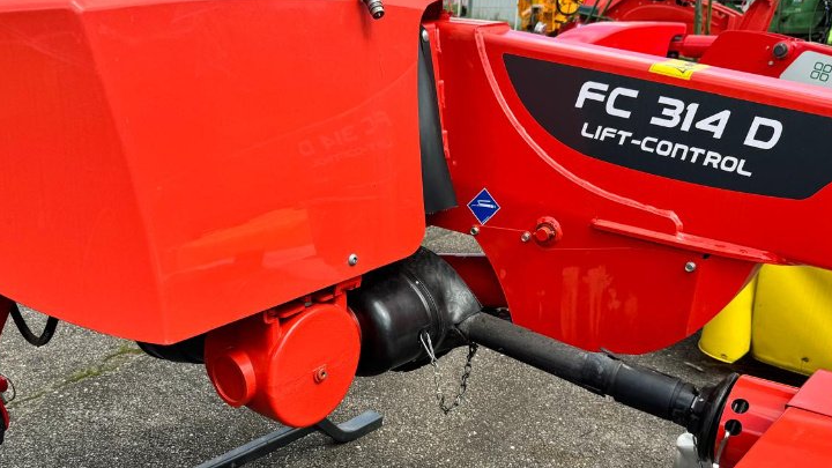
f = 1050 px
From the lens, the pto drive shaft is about 1.84 m away.
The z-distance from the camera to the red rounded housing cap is 1.74 m.
